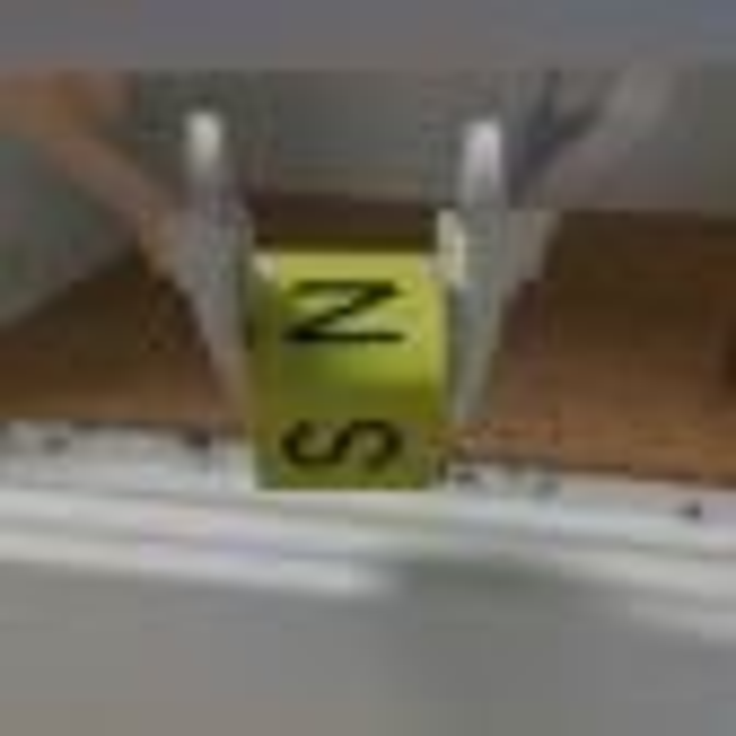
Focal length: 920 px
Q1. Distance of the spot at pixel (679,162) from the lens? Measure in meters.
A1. 0.493 m.

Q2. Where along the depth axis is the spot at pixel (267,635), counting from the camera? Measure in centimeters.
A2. 19.9 cm.

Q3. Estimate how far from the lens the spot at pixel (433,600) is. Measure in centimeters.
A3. 20.8 cm.

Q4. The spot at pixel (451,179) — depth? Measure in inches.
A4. 20.1 in.

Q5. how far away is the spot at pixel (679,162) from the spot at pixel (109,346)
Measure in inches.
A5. 13.0 in.

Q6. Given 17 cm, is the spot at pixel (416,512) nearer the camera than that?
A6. No.

